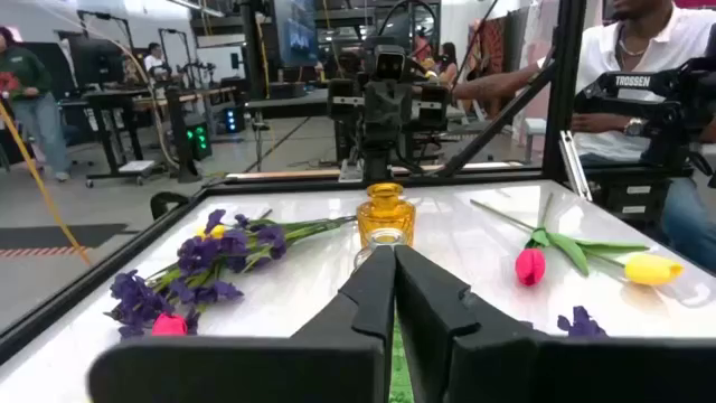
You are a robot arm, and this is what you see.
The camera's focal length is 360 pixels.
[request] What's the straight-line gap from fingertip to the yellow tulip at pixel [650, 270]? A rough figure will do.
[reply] Approx. 39 cm.
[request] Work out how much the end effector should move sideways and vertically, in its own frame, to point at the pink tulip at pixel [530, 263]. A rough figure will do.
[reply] 18 cm to the right and 14 cm down.
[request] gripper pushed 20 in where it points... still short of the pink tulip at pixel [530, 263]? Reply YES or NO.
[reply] NO.
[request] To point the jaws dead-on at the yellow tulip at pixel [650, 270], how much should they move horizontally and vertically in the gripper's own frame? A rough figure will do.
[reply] 28 cm to the right and 13 cm down.
